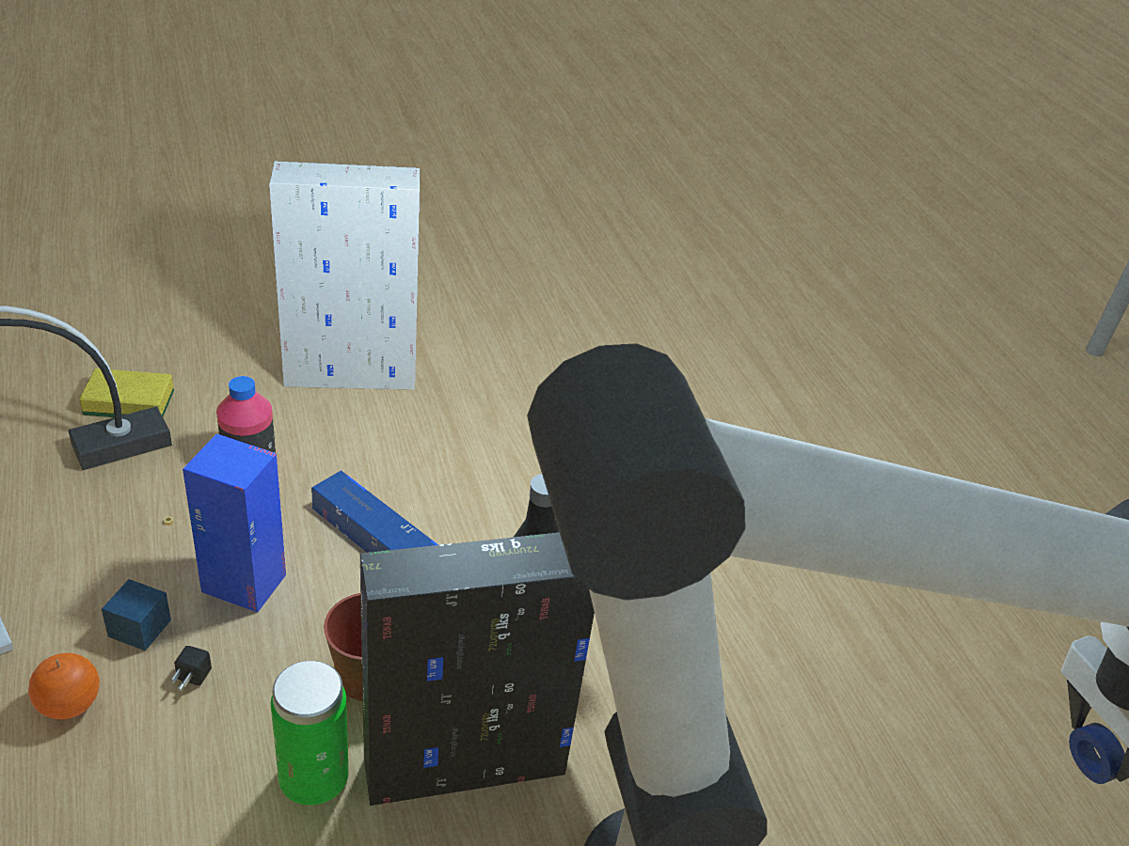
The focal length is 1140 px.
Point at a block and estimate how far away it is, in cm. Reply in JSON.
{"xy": [136, 614], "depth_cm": 118.3}
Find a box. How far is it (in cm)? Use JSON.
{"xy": [469, 665], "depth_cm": 98.9}
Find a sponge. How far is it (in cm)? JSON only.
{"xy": [130, 391], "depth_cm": 147.7}
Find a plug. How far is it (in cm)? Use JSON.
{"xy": [192, 666], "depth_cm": 116.0}
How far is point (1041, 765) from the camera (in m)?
1.209
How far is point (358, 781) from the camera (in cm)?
111.3
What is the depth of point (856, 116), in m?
2.448
